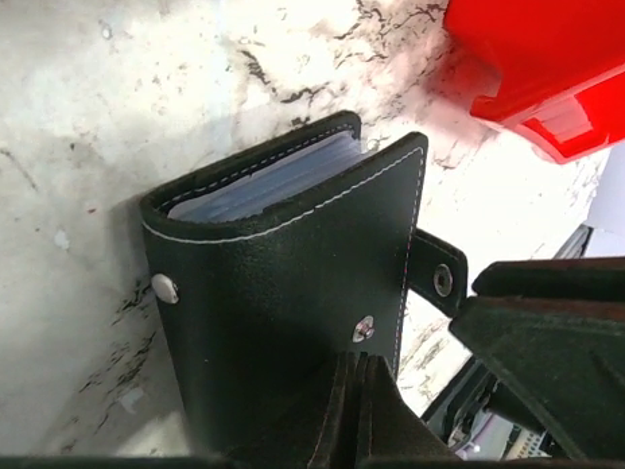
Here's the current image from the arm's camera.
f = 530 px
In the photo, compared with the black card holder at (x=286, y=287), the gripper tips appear lower.
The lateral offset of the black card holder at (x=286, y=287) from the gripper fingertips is 1.4 centimetres to the left.
